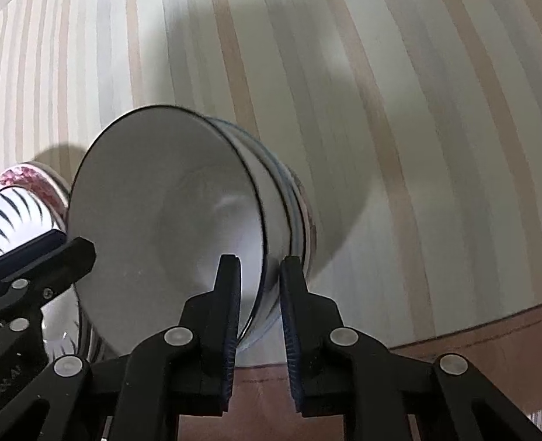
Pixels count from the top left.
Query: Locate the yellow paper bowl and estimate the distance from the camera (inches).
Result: I can't see the yellow paper bowl here.
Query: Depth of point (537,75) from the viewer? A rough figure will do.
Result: 7 inches.
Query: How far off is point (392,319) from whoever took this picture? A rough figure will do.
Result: 8 inches.
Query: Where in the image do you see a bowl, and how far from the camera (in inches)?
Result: (172,228), 7 inches
